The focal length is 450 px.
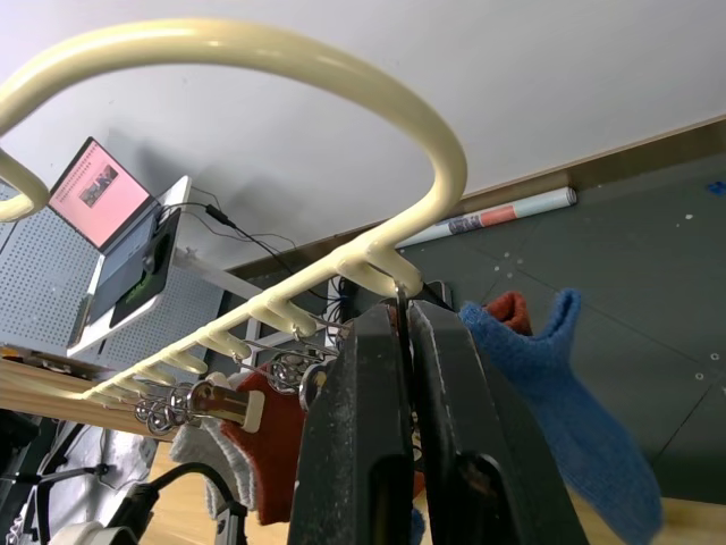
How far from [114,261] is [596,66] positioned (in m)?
1.286

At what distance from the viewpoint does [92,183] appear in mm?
1202

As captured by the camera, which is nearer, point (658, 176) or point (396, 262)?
point (396, 262)

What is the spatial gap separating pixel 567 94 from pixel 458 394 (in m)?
0.956

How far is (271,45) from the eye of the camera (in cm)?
6.5

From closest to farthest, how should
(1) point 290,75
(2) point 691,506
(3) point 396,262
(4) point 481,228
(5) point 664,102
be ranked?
1. (1) point 290,75
2. (3) point 396,262
3. (2) point 691,506
4. (5) point 664,102
5. (4) point 481,228

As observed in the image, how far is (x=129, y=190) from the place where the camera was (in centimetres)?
117.2

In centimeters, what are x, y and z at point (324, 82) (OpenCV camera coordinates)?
(-0.6, -2.9, 6.9)

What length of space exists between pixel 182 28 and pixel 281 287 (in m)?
0.069

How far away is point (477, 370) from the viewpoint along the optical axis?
70 millimetres

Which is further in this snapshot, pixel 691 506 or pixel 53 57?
pixel 691 506

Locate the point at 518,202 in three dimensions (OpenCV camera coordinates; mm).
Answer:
(393, -167, 1115)

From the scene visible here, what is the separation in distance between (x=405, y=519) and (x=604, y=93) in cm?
98.6

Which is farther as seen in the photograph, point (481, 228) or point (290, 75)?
point (481, 228)

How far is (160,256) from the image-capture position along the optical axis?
1.020m

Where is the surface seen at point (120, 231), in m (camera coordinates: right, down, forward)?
(-0.695, -0.109, 1.260)

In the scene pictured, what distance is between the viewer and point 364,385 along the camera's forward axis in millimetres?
67

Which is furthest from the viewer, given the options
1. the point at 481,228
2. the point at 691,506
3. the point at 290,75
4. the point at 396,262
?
the point at 481,228

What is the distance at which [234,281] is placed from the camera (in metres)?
1.222

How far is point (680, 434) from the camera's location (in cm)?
77.6

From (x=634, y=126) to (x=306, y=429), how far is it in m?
1.059

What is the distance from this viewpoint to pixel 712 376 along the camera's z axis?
0.783m

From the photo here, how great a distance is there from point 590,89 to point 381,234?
3.044ft
